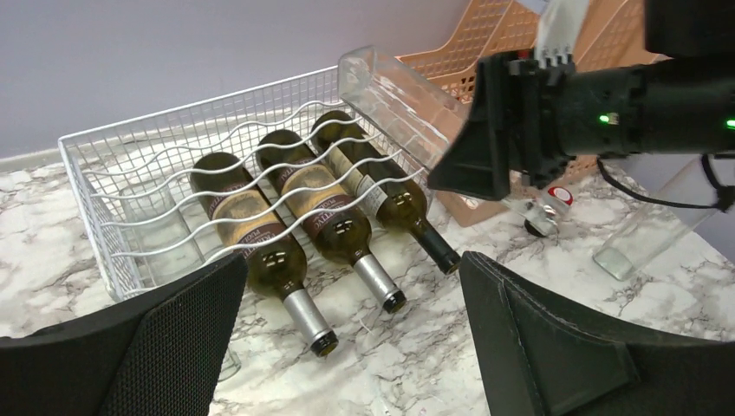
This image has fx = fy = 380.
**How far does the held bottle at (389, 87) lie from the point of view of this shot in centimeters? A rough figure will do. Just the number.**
41

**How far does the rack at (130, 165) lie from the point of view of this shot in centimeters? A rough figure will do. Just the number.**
56

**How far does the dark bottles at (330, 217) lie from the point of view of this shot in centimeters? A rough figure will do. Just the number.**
44

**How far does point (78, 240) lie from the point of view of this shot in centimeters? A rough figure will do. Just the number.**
47

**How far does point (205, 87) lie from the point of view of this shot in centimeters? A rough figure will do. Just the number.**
60

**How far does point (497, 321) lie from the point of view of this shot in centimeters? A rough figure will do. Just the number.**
11

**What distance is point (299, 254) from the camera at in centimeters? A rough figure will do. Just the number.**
42

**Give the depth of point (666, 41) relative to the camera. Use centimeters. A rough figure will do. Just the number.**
19

